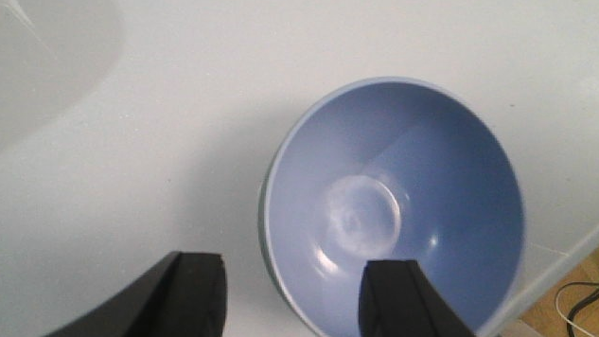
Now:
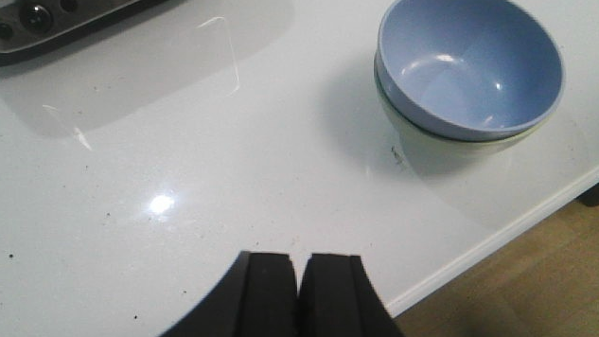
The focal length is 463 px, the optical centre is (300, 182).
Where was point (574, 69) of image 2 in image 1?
[515, 143]
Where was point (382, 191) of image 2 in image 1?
out of view
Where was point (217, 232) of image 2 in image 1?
out of view
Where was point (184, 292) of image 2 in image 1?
out of view
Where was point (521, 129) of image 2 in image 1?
out of view
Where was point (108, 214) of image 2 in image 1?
out of view
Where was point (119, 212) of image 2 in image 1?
out of view
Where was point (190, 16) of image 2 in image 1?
out of view
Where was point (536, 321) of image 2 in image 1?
hidden
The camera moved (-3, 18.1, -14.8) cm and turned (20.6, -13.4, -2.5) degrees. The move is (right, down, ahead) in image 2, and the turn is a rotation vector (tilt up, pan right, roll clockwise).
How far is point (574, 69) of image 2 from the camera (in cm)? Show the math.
Same point in image 1: (515, 143)
Lens distortion: small
Corrected for the turn = (515, 143) rotated by (-20.6, 13.4, 2.5) degrees = (678, 336)
Shift in y = 336 - 69 = 267 px
Pixels from centre = 336 - 182 = 154 px
Depth = (focal length * move down - pixels from centre * move ahead) / shift = (463 * 18.1 - 154 * (-14.8)) / 267 = (8380.3 - (-2279.2)) / 267 = 10659.5 / 267 = 39.9 cm
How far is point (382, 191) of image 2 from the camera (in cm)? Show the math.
Same point in image 1: out of view, so can't triangulate
Estimated depth: about 36.2 cm
